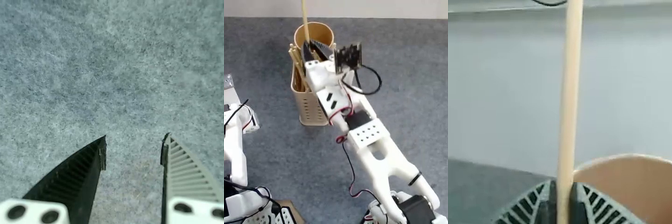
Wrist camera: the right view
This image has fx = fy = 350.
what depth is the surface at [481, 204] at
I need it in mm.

523 mm.

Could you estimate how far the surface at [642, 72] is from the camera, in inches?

16.2 in.

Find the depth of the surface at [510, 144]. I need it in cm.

58.7 cm.

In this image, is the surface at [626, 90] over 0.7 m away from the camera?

No.

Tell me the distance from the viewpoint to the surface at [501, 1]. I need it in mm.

455 mm.

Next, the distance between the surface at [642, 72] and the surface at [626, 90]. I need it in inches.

1.3 in.

